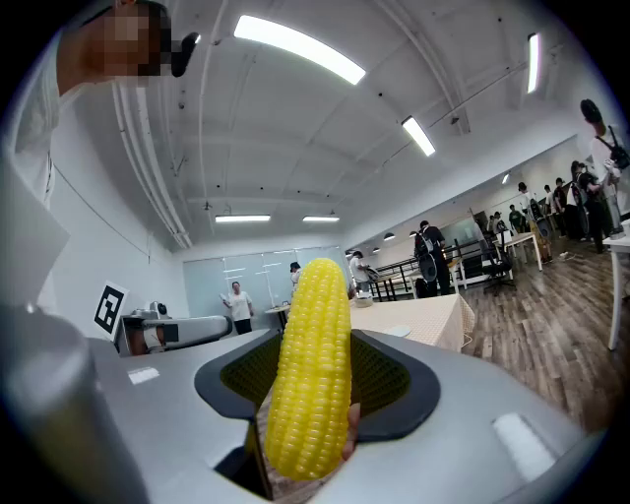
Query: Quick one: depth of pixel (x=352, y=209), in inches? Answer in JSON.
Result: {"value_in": 207.0}
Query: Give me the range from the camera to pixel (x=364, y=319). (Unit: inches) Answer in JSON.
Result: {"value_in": 42.2}
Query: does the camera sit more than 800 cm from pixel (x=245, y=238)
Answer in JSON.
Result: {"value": false}
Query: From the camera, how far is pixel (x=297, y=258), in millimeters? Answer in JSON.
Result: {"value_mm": 4708}
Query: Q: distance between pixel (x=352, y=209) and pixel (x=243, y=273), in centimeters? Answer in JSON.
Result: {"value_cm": 424.3}
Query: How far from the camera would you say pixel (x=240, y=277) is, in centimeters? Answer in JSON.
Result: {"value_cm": 365.8}
